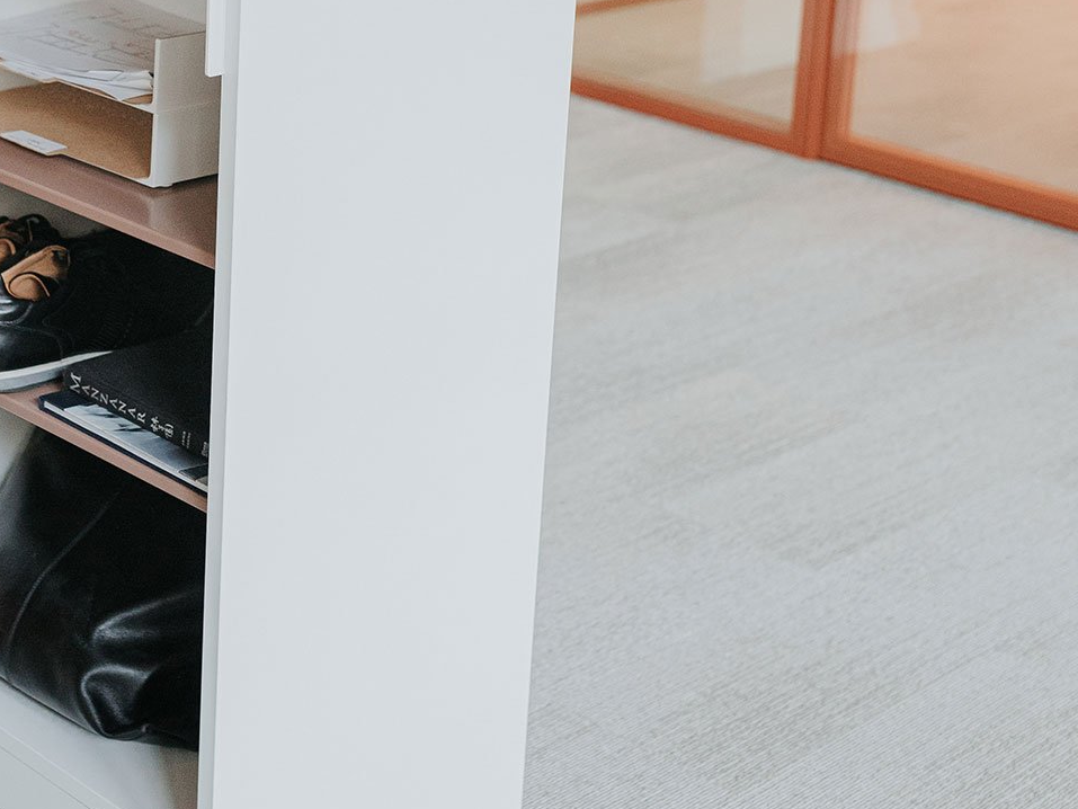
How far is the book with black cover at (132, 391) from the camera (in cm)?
179.9
